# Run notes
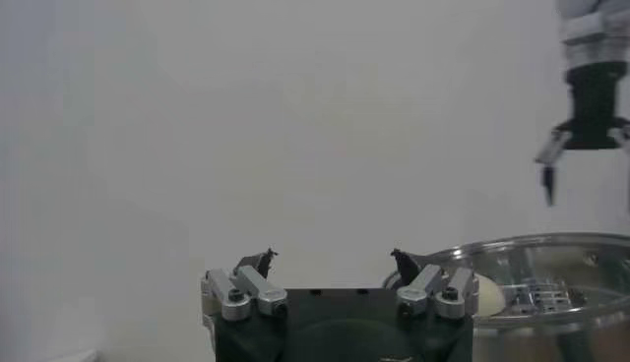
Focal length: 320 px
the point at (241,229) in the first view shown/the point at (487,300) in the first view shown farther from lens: The point at (241,229) in the first view shown.
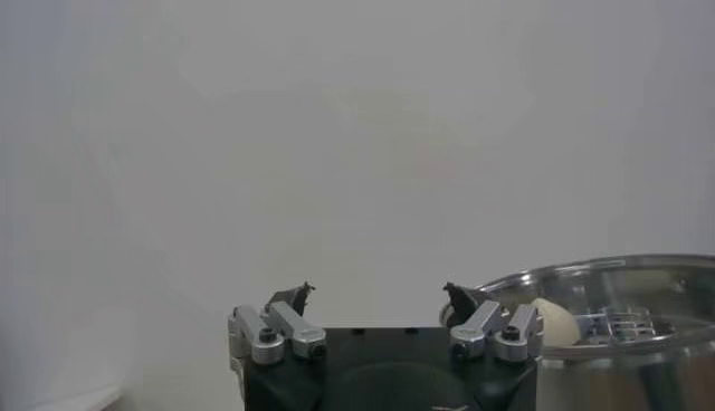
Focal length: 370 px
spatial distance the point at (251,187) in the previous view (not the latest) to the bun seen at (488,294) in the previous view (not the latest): 461 millimetres.
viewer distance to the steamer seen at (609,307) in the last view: 467 millimetres.
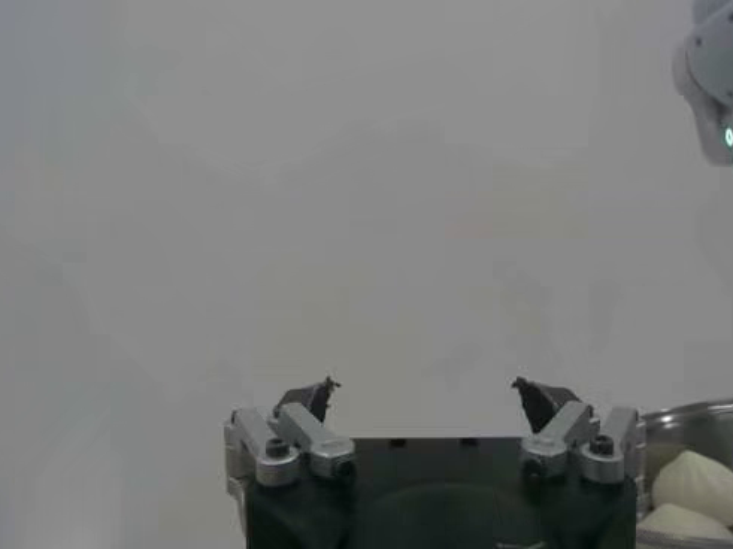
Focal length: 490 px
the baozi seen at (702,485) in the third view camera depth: 393 millimetres.
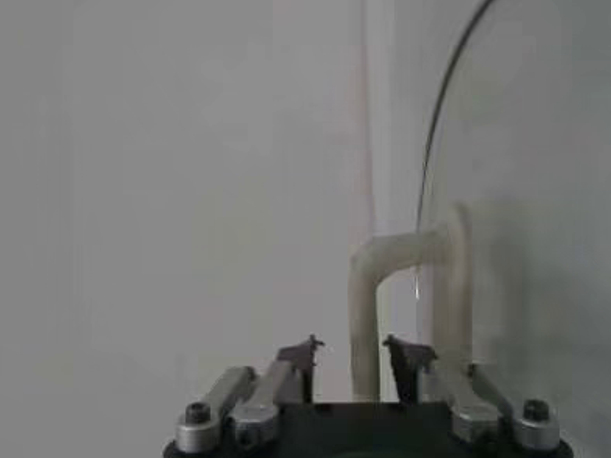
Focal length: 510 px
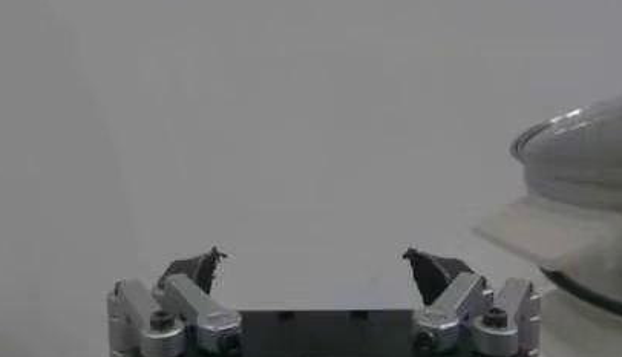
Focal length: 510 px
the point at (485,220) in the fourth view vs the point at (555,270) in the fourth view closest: The point at (555,270) in the fourth view.
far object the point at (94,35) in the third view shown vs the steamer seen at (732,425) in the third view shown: The point at (94,35) in the third view shown.
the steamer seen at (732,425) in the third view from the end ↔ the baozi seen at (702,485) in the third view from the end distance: 89 millimetres.
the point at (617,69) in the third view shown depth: 623 millimetres.
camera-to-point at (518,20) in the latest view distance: 539 millimetres.
